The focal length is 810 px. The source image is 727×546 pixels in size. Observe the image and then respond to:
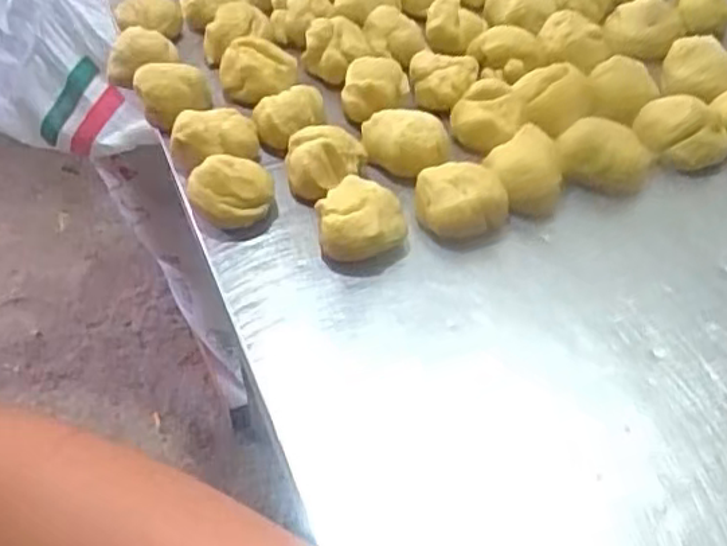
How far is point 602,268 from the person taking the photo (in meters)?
0.404

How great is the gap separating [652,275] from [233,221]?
0.211 m

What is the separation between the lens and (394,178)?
0.446 m

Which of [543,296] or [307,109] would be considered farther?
[307,109]

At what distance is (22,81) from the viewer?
0.860 meters

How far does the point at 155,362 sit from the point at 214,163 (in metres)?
0.978

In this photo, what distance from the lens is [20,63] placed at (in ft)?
2.768

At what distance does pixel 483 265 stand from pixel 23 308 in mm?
1194

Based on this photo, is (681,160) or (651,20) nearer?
(681,160)

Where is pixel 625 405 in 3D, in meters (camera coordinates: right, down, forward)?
(0.112, 0.057, 0.353)

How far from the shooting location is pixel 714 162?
1.500ft

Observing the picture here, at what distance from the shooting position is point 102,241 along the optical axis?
4.861 ft

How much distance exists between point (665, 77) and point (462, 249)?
0.635 ft

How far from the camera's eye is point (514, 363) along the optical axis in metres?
0.364

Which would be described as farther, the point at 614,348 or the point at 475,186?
the point at 475,186

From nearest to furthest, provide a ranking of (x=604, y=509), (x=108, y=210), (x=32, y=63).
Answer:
(x=604, y=509) < (x=32, y=63) < (x=108, y=210)

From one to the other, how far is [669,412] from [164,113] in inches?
12.61

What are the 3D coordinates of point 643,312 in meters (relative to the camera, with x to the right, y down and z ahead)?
(0.130, 0.018, 0.385)

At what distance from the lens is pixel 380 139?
17.46 inches

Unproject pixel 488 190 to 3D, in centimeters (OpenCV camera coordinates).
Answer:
(6.2, -4.1, 40.7)

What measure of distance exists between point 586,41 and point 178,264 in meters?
0.710

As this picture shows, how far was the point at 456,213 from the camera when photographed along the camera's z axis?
0.407 m

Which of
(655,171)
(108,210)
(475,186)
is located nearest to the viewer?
(475,186)
